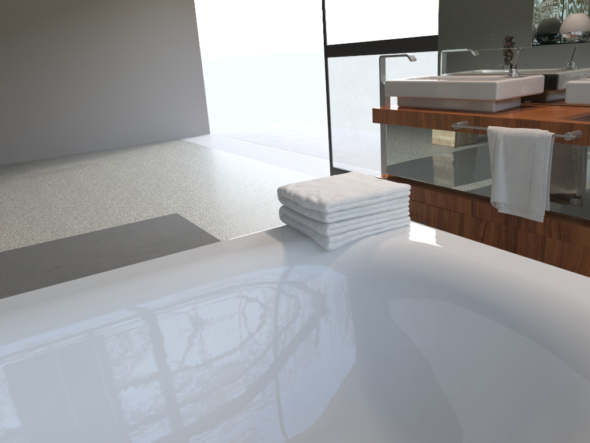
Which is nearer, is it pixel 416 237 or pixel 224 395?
pixel 224 395

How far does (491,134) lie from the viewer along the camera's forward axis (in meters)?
2.18

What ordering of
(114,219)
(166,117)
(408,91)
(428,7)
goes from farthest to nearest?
(166,117)
(428,7)
(114,219)
(408,91)

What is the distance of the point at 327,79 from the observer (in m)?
4.14

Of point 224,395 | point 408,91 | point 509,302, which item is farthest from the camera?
point 408,91

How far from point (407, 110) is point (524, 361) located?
1.83 meters

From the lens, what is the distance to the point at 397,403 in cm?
133

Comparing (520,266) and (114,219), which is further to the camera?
(114,219)

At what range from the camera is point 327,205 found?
141 centimetres

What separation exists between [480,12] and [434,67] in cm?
271

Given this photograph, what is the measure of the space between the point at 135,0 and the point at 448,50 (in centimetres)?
507

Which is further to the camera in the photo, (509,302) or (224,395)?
(224,395)

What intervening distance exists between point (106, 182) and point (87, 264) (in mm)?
2186

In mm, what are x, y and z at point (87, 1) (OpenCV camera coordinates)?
(-2579, -2666, 6343)

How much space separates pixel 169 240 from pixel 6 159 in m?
4.25

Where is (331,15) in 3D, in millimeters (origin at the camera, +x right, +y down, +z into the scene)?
(462, -2535, 6449)

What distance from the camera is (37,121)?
634 cm

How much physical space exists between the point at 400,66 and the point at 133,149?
3529 mm

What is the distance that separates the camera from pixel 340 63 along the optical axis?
662cm

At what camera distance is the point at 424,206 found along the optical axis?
2731 mm

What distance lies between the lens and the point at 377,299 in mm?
1413

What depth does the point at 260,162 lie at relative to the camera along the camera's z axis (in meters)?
5.26

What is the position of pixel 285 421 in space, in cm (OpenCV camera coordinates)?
(-3, 54, 136)
